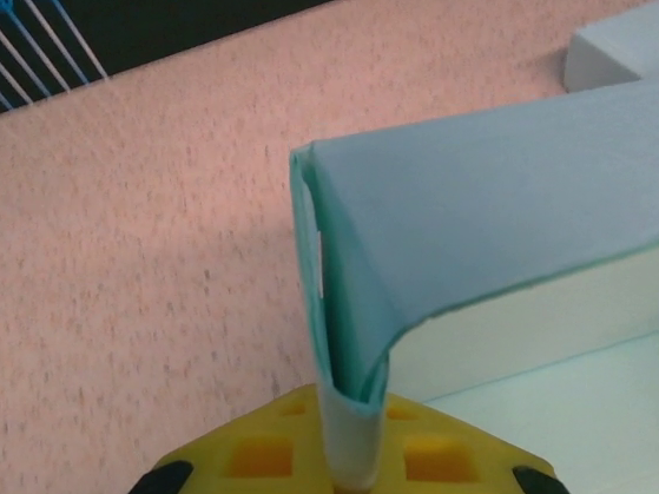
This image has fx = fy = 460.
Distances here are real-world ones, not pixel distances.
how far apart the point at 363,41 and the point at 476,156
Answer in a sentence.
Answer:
distance from the point at 363,41 to the point at 476,156 is roughly 32.7 cm
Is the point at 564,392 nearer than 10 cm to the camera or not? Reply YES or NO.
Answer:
NO.
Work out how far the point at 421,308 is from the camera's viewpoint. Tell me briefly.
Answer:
The point at 421,308 is at a depth of 6.3 cm.
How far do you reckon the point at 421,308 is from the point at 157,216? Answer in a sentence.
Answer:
The point at 421,308 and the point at 157,216 sit about 27.5 cm from each other.
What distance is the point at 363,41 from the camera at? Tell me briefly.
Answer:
The point at 363,41 is at a depth of 38.0 cm.
